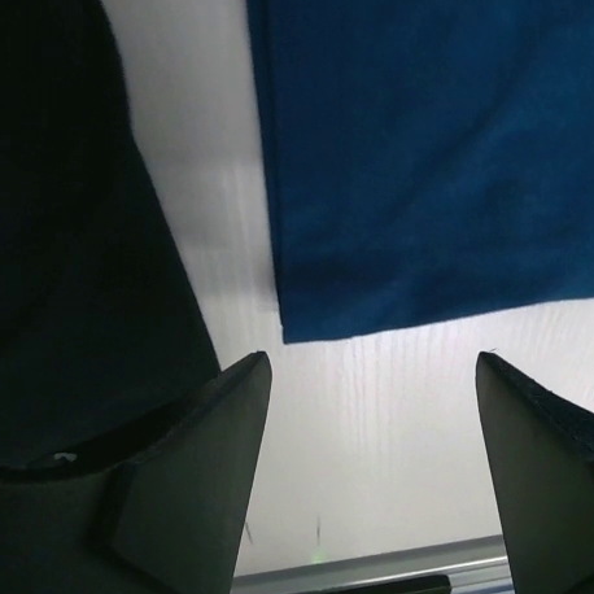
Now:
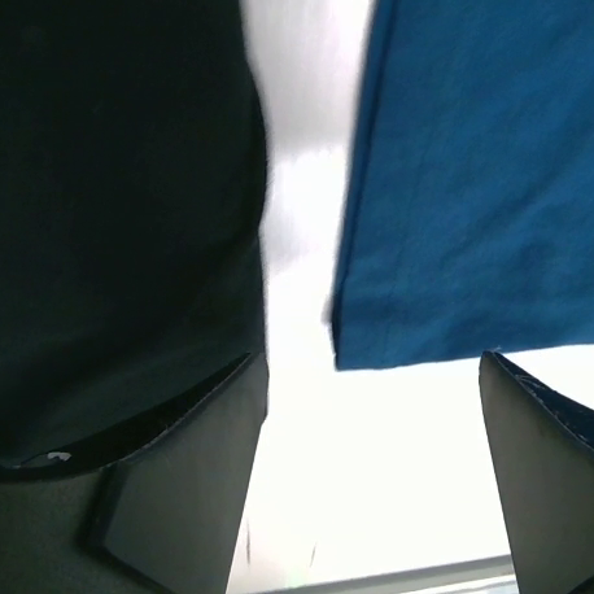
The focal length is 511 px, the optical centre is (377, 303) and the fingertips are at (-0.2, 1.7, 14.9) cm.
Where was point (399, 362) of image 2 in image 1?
[356, 332]
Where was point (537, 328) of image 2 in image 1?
[514, 284]
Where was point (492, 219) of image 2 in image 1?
[441, 156]
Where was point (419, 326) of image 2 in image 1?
[373, 289]
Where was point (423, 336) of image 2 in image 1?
[380, 300]
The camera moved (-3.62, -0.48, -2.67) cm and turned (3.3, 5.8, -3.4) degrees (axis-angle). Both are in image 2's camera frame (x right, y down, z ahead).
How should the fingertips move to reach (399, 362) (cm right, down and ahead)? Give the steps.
Match in image 1: (356, 332)
Lens distortion: small
Without the rotation = (356, 332) rotated by (-3.3, -5.8, 3.4) degrees = (301, 359)
Shift in x = 301 − 399 = -98 px
Pixels from centre = 301 − 377 = -76 px
Depth = (focal length × move right − pixels from centre × move ahead) / shift = (511 × (-3.62) − (-76) × (-2.67)) / (-98) = (-1849.82 − 202.92) / (-98) = -2052.74 / (-98) = 20.9 cm
Right of the camera = (x − centre x) × depth / focal length = (399 − 377) × 20.9 / 511 = 0.9 cm
Down from the camera = (y − centre y) × depth / focal length = (362 − 303) × 20.9 / 511 = 2.4 cm
From the fingertips = (right, down, depth) − fingertips = (0.9, 2.4, 20.9) − (-0.2, 1.7, 14.9) = (1.1, 0.7, 6.0) cm
Between the fingers? no
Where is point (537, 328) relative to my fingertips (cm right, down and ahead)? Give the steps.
Match in image 1: (514, 284)
Lens distortion: small
Without the rotation = (514, 284) rotated by (-3.3, -5.8, 3.4) degrees = (460, 320)
Shift in x = 460 − 537 = -77 px
Pixels from centre = 460 − 377 = 83 px
Depth = (focal length × move right − pixels from centre × move ahead) / shift = (511 × (-3.62) − 83 × (-2.67)) / (-77) = (-1849.82 − (-221.61)) / (-77) = -1628.21 / (-77) = 21.1 cm
Right of the camera = (x − centre x) × depth / focal length = (537 − 377) × 21.1 / 511 = 6.6 cm
Down from the camera = (y − centre y) × depth / focal length = (328 − 303) × 21.1 / 511 = 1.0 cm
From the fingertips = (right, down, depth) − fingertips = (6.6, 1.0, 21.1) − (-0.2, 1.7, 14.9) = (6.8, -0.7, 6.2) cm
Between the fingers? no
